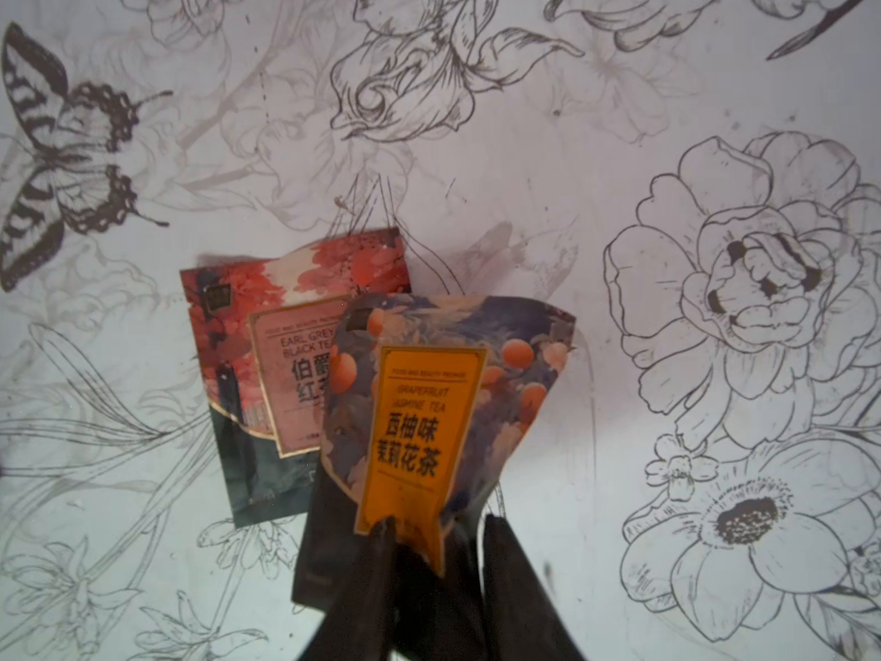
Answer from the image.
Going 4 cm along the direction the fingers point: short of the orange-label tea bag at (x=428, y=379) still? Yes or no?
No.

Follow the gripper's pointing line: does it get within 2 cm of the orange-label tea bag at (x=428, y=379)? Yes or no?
No.

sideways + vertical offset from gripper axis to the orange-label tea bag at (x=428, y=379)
Left 0.4 cm, up 3.3 cm.

